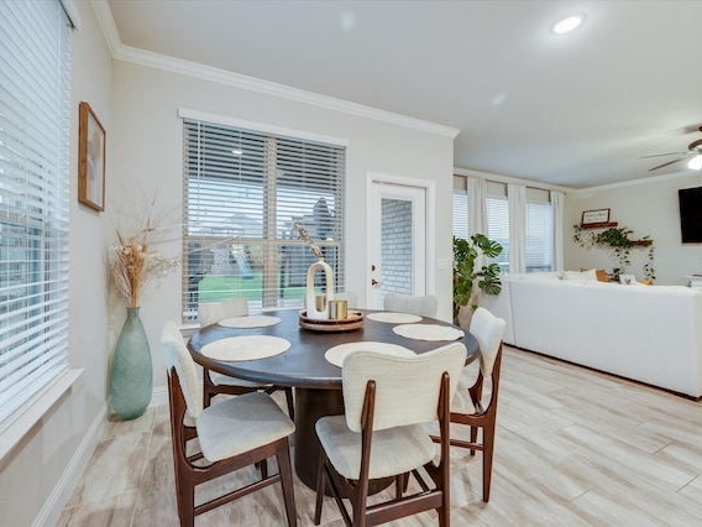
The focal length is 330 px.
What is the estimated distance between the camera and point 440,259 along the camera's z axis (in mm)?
3914

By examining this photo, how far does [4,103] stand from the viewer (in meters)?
1.12

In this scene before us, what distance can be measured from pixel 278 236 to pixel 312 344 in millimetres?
1709

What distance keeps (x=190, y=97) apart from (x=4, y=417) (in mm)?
2450

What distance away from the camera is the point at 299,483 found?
5.50ft

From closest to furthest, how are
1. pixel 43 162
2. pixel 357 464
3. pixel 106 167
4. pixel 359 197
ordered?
pixel 357 464 < pixel 43 162 < pixel 106 167 < pixel 359 197

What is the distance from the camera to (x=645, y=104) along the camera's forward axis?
134 inches

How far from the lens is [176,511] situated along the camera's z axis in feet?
4.76

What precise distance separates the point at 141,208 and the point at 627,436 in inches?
146

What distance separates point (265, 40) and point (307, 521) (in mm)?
2884

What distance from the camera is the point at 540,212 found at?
6.89 m

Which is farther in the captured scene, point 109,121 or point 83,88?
point 109,121

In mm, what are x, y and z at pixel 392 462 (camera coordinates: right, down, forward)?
(139, 678, 1131)

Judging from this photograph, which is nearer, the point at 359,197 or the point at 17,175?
the point at 17,175

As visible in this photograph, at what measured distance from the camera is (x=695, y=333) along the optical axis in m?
2.66

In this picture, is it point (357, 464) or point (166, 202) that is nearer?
point (357, 464)

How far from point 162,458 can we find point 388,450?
1.44 m

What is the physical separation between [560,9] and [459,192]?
3.78 metres

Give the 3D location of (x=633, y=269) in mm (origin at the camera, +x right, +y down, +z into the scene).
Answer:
(5511, 109, 6624)

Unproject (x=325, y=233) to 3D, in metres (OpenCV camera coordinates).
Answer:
(-0.25, -0.30, 3.23)

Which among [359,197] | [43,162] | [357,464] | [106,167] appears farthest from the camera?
[359,197]

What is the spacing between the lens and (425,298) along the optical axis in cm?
254

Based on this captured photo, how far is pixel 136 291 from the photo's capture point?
2.25 meters
